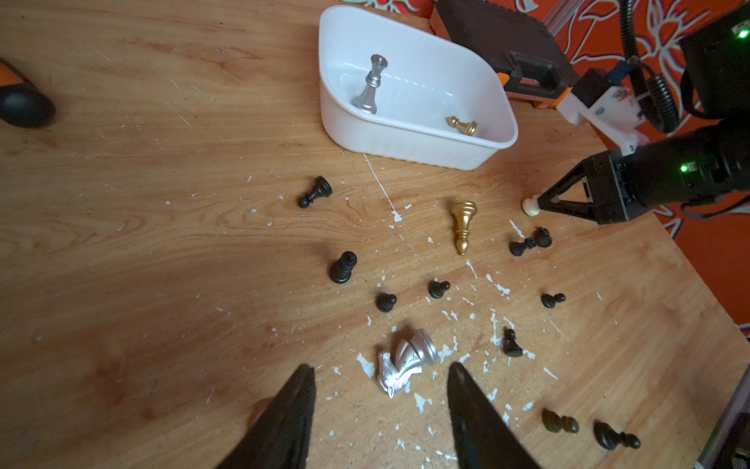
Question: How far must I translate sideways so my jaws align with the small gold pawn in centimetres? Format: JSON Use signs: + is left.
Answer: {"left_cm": -11.9}

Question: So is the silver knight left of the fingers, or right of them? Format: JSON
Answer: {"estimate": "right"}

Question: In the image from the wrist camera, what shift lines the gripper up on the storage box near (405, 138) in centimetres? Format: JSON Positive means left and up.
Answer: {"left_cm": -2.8, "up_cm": 4.1}

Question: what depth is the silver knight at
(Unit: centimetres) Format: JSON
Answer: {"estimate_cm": 21.1}

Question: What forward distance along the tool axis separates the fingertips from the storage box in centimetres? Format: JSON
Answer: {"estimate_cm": 22.5}

